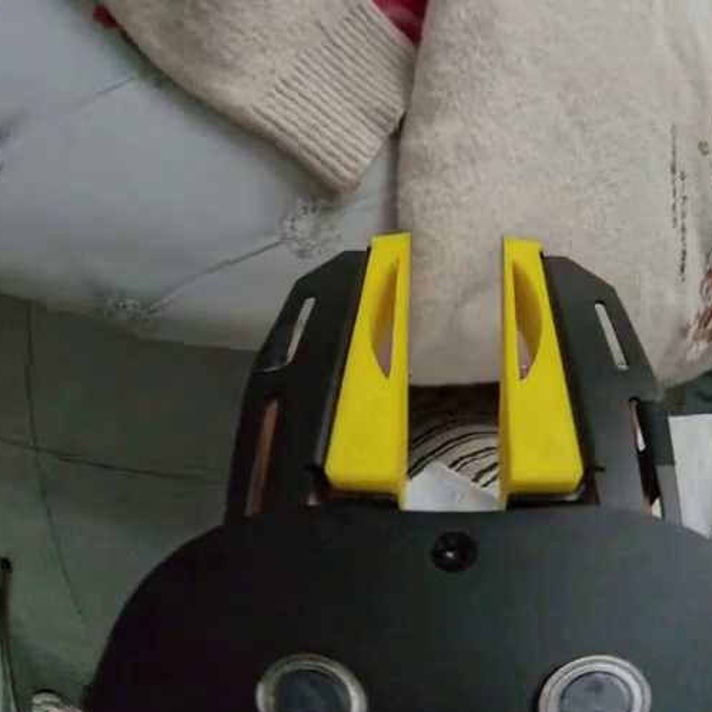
### How far from the spot at pixel [659, 348] is the spot at pixel [150, 33]?
[A] 134.6 inches [B] 37.1 inches [C] 70.7 inches [D] 19.5 inches
[D] 19.5 inches

### Which sits in front relative to the camera, the spot at pixel [199, 324] or the spot at pixel [150, 33]?
[A] the spot at pixel [150, 33] [B] the spot at pixel [199, 324]
[A] the spot at pixel [150, 33]

### Tell me how far into the scene the spot at pixel [642, 94] sits, measured from the camera.
[A] 9.8 inches [B] 14.8 inches [C] 33.5 inches [D] 22.2 inches
[A] 9.8 inches

### Is the spot at pixel [373, 478] at a shallower depth than the spot at pixel [637, 114]?
[A] Yes [B] No
[A] Yes

### Find the distance between the spot at pixel [530, 126] and the camera.
[A] 19.1 inches [B] 8.7 inches
[B] 8.7 inches

### Quick one: depth of the spot at pixel [659, 348]?
[A] 13.4 inches [B] 7.3 inches [C] 4.0 inches
[A] 13.4 inches

